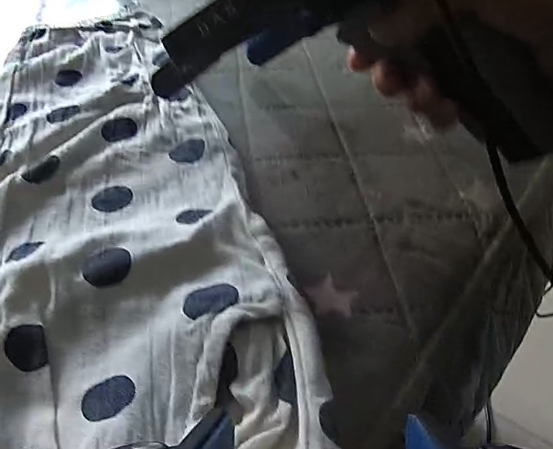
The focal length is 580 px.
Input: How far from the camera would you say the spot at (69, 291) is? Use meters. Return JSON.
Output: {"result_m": 0.221}
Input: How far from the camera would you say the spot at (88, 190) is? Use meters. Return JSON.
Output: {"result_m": 0.272}
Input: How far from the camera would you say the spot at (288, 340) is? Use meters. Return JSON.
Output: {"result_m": 0.202}
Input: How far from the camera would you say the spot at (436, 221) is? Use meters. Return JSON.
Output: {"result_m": 0.252}
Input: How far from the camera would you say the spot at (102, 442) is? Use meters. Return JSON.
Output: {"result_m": 0.171}
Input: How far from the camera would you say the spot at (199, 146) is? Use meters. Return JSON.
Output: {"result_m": 0.297}
